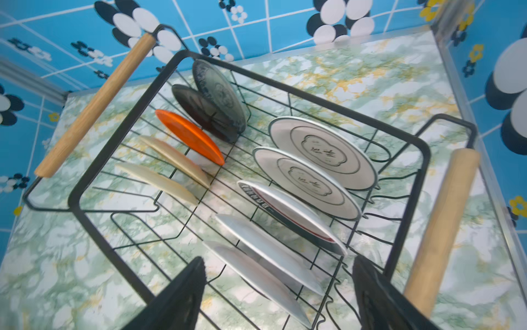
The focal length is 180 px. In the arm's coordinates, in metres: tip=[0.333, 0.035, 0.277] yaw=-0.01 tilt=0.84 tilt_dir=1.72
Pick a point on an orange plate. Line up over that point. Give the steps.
Orange plate: at (193, 136)
Spot straight below the gripper: (300, 246)
Offset right in the picture ~ -0.174 m
Offset up in the picture ~ 0.166 m
Picture right, in the arm's axes = (cos(yaw), sin(yaw)) = (cos(-0.01), sin(-0.01)) = (1.000, -0.010)
Picture up, in the arm's axes = (-sin(yaw), cos(yaw)) = (0.010, 1.000)
Move = offset right * picture right + offset up * picture up = -0.174 * (1.000, -0.010) + 0.166 * (0.010, 1.000) = (-0.172, 0.168) m
Target = tip + move = (0.333, 0.035) + (-0.172, 0.168) = (0.161, 0.203) m
Length of the move = sqrt((-0.172)**2 + 0.168**2) = 0.240 m
Lined up already (within 0.02 m)? 0.240 >= 0.02, so no
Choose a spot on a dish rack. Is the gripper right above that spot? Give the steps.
Dish rack: at (222, 195)
Spot straight below the gripper: (300, 246)
Offset right in the picture ~ -0.163 m
Offset up in the picture ~ 0.092 m
Picture right, in the arm's axes = (cos(yaw), sin(yaw)) = (cos(-0.01), sin(-0.01)) = (1.000, -0.010)
Picture up, in the arm's axes = (-sin(yaw), cos(yaw)) = (0.010, 1.000)
Move = offset right * picture right + offset up * picture up = -0.163 * (1.000, -0.010) + 0.092 * (0.010, 1.000) = (-0.162, 0.094) m
Target = tip + move = (0.333, 0.035) + (-0.162, 0.094) = (0.171, 0.129) m
Length of the move = sqrt((-0.162)**2 + 0.094**2) = 0.187 m
Lined up (within 0.02 m)? 0.187 >= 0.02, so no
